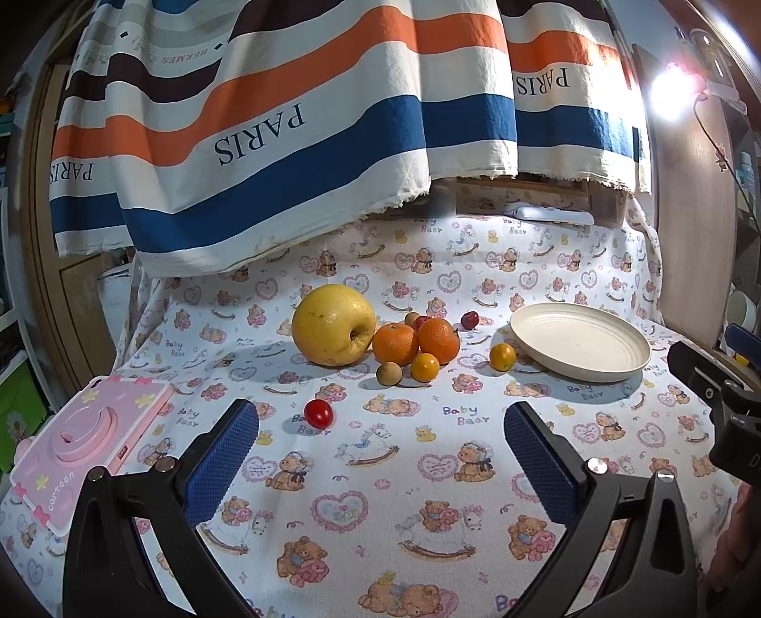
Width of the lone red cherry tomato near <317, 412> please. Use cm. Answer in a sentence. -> The breadth of the lone red cherry tomato near <317, 412> is about 2.6cm.
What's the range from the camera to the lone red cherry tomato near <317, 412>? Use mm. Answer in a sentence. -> From the lens, the lone red cherry tomato near <317, 412> is about 222mm away.
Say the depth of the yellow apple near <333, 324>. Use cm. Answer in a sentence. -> In camera coordinates, the yellow apple near <333, 324> has a depth of 27.5cm.
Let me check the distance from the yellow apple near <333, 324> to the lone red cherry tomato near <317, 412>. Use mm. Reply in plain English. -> Straight-line distance, the yellow apple near <333, 324> to the lone red cherry tomato near <317, 412>: 88mm.
